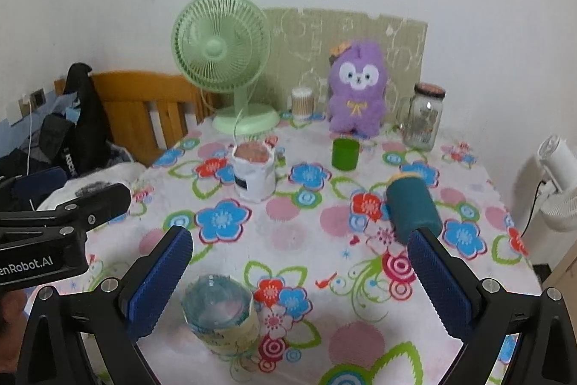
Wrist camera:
camera depth of the purple plush near [357, 78]: 57.3 centimeters
width (the green cup near [345, 148]): 4.8 centimeters
camera range to the green cup near [345, 148]: 49.9 centimeters
the green fan near [219, 36] depth estimate: 45.4 centimeters
